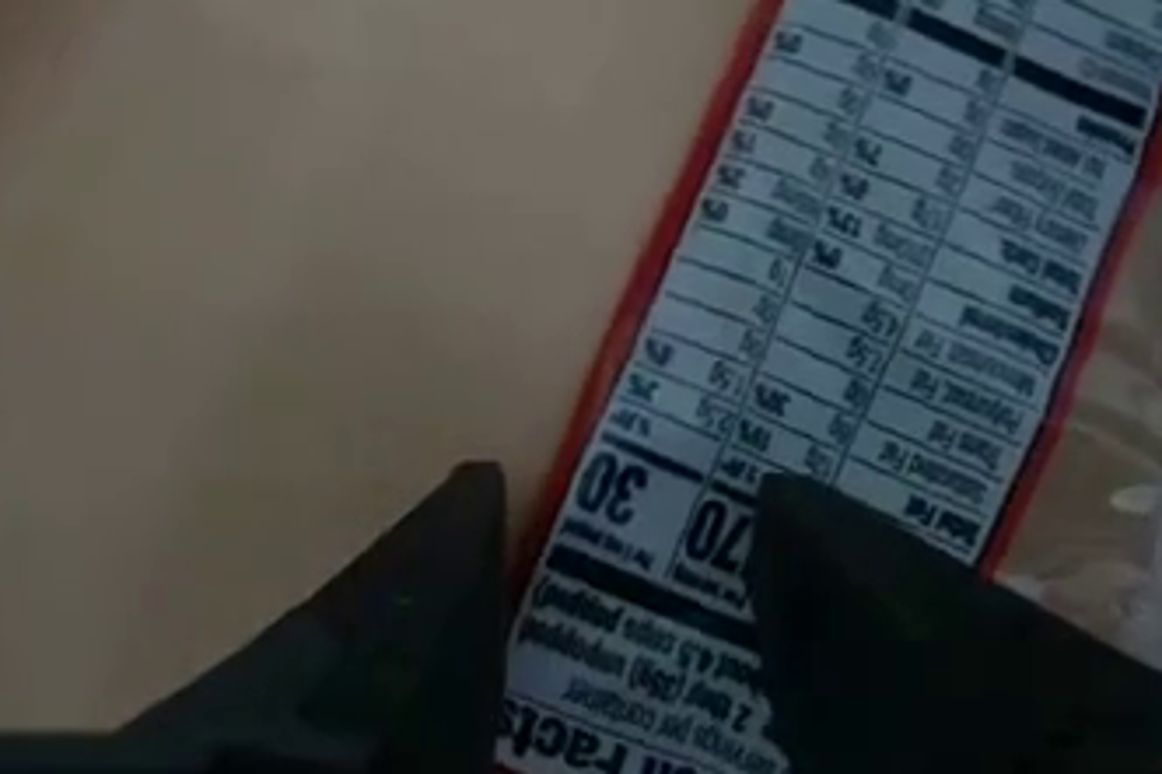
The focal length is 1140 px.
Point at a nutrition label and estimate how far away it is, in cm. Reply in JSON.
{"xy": [918, 215], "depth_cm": 11.5}
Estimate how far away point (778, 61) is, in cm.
11.4
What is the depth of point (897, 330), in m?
0.113
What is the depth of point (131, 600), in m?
0.099
